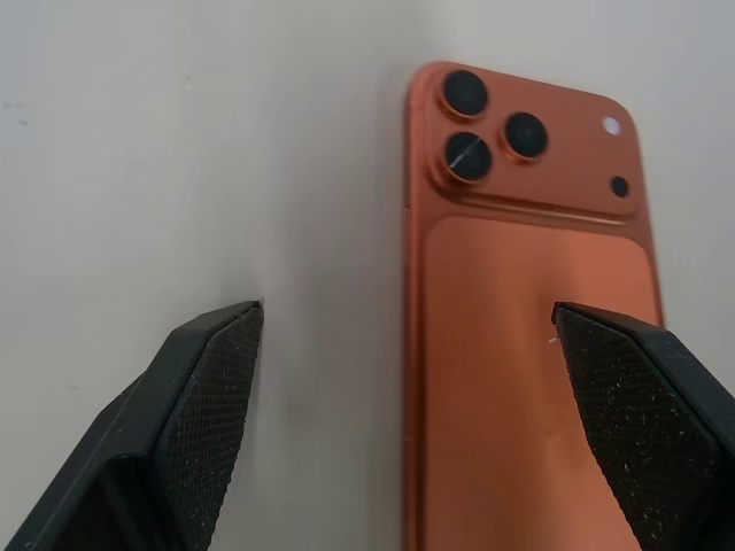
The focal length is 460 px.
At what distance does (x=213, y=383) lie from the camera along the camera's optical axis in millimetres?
72

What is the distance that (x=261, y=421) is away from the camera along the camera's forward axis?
0.328ft

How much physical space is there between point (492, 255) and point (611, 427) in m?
0.049

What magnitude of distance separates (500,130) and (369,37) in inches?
1.87

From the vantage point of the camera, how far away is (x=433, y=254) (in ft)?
0.362

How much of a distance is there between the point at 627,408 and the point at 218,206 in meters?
0.094

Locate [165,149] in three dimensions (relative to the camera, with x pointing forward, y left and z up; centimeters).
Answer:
(10.9, 4.8, 3.1)

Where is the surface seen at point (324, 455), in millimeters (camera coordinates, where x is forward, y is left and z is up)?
(102, 10, -40)

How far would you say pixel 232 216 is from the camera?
0.357ft

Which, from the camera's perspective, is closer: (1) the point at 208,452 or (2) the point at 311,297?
(1) the point at 208,452

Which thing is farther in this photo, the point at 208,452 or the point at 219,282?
the point at 219,282

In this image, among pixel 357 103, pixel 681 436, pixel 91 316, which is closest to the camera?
pixel 681 436

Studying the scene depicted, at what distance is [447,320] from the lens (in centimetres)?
10.5

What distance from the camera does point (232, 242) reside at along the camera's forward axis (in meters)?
0.108

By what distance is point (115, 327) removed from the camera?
97 millimetres

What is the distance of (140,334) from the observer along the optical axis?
98 mm

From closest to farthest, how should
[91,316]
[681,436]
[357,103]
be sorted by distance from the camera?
[681,436], [91,316], [357,103]

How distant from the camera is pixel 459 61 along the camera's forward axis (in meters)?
0.139

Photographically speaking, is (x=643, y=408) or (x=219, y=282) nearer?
(x=643, y=408)

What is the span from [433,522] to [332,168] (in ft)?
0.285

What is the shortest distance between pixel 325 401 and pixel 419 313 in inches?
1.17

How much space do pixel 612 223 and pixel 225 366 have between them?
0.370ft

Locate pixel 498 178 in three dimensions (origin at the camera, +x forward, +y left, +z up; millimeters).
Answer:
(119, -34, 26)
